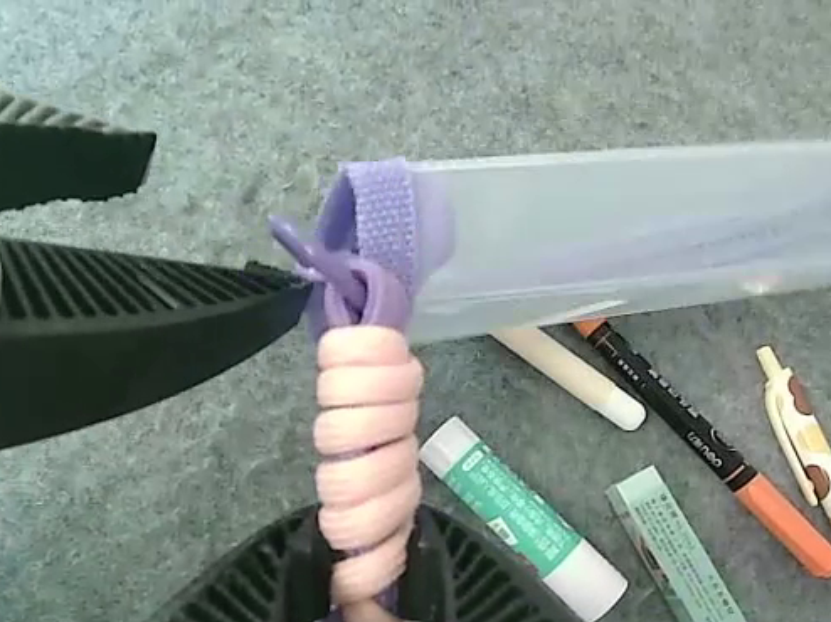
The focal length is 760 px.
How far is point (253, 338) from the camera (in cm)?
13.3
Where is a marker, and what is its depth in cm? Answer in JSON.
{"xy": [709, 444], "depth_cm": 26.6}
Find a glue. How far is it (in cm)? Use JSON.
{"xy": [524, 520], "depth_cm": 24.7}
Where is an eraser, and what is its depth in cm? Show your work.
Location: (675, 557)
Edge pixels: (650, 573), (701, 543)
Apparent size = √((701 − 650)² + (573 − 543)²) = 59 px
Real size ≈ 1.9 cm
Distance from the camera = focal length × real size / apparent size = 760 × 1.9 / 59 = 24.5 cm
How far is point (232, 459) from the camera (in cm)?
26.9
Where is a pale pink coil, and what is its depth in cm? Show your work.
Location: (367, 456)
Edge pixels: (317, 492), (421, 494)
Apparent size = √((421 − 317)² + (494 − 492)²) = 104 px
Real size ≈ 1.8 cm
Distance from the camera = focal length × real size / apparent size = 760 × 1.8 / 104 = 13.2 cm
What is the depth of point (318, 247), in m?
0.146
